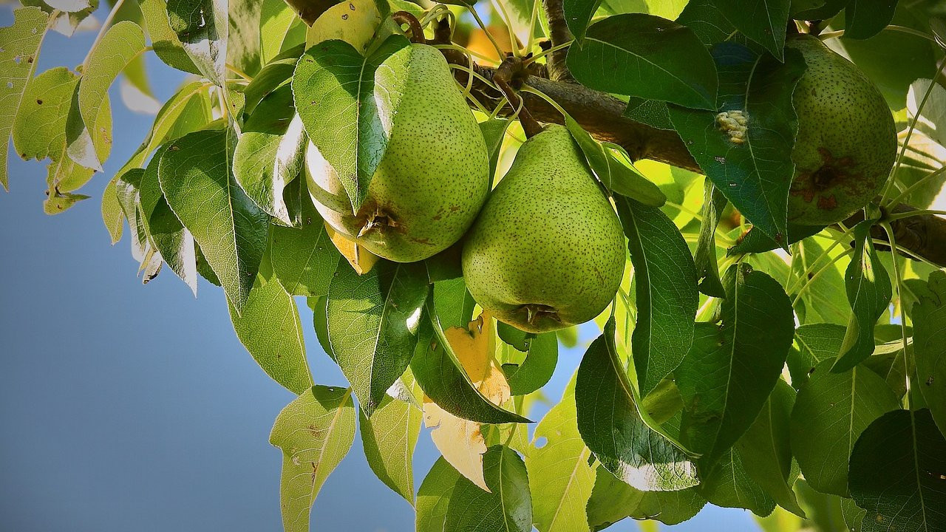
Input: How long is the yellow leaf located at (x=486, y=381)? Use cm. A rough figure will do. Just the number.
Output: 7
Input: Check whether the green pear located at (x=414, y=171) measures more than 4cm from side to side. Reply YES or NO.
Output: YES.
Input: Measure the width of the green leaf located at (x=755, y=145) from the image. Use cm. A rough figure will do. Just the number.
Output: 4
Input: width of the yellow leaf located at (x=486, y=381)? Use cm. A rough figure will do. Just the number.
Output: 4
Input: Which is closer to where the photo was taken from, the green leaf located at (x=755, y=145) or the pear stem located at (x=507, y=89)?
Output: green leaf
Input: Which is closer to where the photo was taken from, the yellow leaf located at (x=486, y=381) or the green pear located at (x=414, y=171)?
Output: green pear
Input: From the image, estimate how long the pear stem located at (x=507, y=89) really is. Use cm. A rough figure will do. Just the number.
Output: 4
